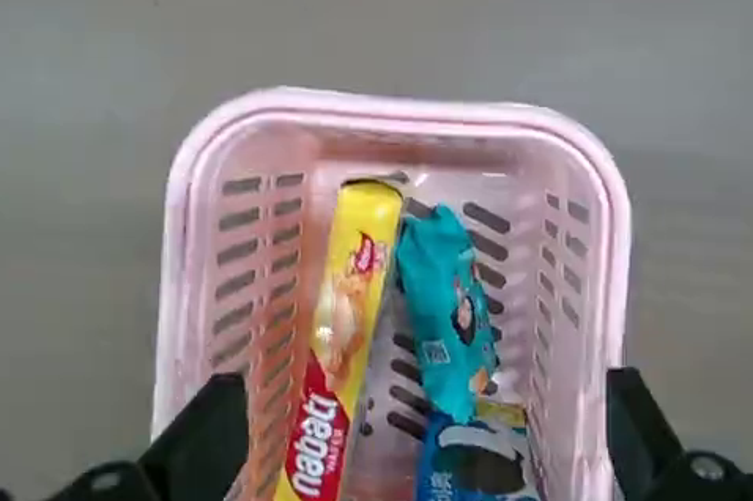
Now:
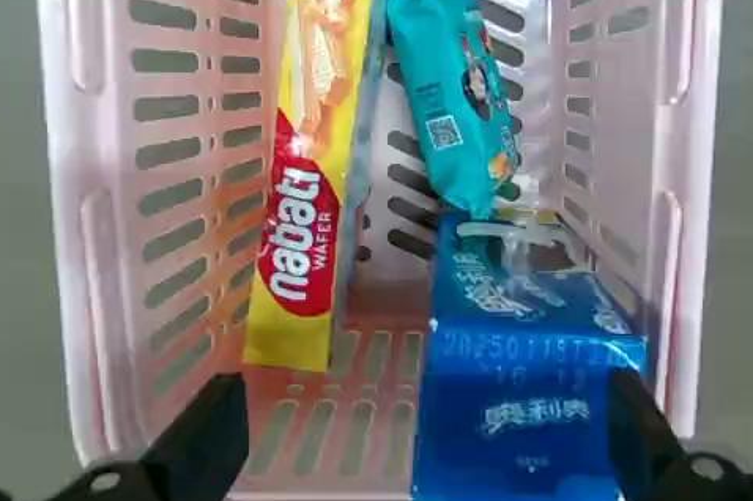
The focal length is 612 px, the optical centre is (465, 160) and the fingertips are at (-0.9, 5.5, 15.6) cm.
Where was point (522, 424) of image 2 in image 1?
out of view
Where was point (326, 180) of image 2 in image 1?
[342, 406]
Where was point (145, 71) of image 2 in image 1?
[220, 331]
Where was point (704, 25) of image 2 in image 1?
[609, 348]
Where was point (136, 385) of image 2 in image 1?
out of view
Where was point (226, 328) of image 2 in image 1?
out of view
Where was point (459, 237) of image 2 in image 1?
[440, 447]
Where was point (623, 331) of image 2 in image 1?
out of view
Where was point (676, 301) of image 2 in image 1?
out of view
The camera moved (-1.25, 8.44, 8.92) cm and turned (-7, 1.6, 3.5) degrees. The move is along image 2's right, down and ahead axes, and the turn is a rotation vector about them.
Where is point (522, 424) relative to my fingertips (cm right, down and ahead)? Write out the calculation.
Same point in image 1: out of view, so can't triangulate
Depth by eye: about 16.4 cm
Right of the camera = (x - centre x) * depth / focal length = (522 - 465) * 16.4 / 612 = 1.5 cm
Down from the camera = (y - centre y) * depth / focal length = (424 - 160) * 16.4 / 612 = 7.1 cm
Offset = (right, down, depth) - fingertips = (1.5, 7.1, 16.4) - (-0.9, 5.5, 15.6) = (2.4, 1.6, 0.8) cm
Would the fingertips close on that exact spot? maybe
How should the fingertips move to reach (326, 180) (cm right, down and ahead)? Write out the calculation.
Same point in image 1: (342, 406)
Lens distortion: small
Corrected for the turn = (342, 406) rotated by (7, -1.6, -3.5) degrees = (342, 331)
Parallax in y = 331 - 180 = 151 px
Pixels from centre = 331 - 160 = 171 px
Depth = (focal length * move down - pixels from centre * move ahead) / parallax = (612 * 8.44 - 171 * 8.92) / 151 = (5165.28 - 1525.32) / 151 = 3639.96 / 151 = 24.1 cm
Right of the camera = (x - centre x) * depth / focal length = (326 - 465) * 24.1 / 612 = -5.5 cm
Down from the camera = (y - centre y) * depth / focal length = (180 - 160) * 24.1 / 612 = 0.8 cm
Offset = (right, down, depth) - fingertips = (-5.5, 0.8, 24.1) - (-0.9, 5.5, 15.6) = (-4.6, -4.7, 8.5) cm
Would the fingertips close on that exact spot? no
